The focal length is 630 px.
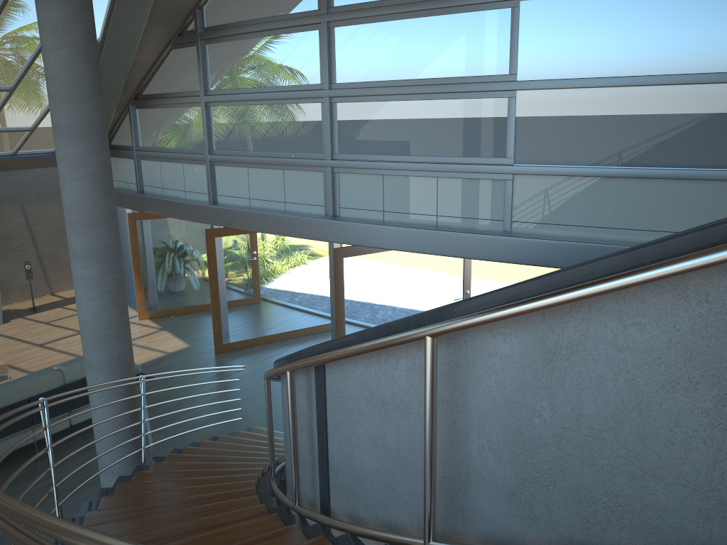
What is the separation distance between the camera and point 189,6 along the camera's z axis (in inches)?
361

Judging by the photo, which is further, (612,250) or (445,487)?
(612,250)

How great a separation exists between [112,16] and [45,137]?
359cm

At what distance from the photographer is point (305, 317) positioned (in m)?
10.5

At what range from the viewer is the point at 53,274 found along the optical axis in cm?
1329

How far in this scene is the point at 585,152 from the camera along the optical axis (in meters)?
6.50

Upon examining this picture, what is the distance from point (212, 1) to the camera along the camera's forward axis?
9.04 metres

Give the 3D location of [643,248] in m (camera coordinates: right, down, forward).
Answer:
(0.63, -0.05, 1.42)

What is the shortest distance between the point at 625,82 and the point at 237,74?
5.33 m

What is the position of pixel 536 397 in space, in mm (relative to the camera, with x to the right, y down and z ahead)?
(480, 348, 1746)

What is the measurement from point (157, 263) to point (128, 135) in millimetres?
2456

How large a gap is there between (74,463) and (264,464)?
296 cm

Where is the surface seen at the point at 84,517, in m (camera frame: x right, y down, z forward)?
(-1.61, 1.41, 3.62)

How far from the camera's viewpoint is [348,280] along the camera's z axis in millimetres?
8059

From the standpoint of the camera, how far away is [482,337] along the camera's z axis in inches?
73.1

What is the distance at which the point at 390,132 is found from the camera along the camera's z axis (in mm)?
7654

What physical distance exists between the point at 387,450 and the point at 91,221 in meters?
3.39

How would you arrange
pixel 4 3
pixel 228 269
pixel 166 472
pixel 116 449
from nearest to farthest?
1. pixel 166 472
2. pixel 116 449
3. pixel 4 3
4. pixel 228 269

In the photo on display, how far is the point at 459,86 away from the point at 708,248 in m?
6.06

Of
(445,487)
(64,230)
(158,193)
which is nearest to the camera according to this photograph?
(445,487)

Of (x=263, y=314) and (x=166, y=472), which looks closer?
(x=166, y=472)

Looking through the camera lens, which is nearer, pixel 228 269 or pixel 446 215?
pixel 446 215

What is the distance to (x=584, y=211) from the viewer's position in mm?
6628
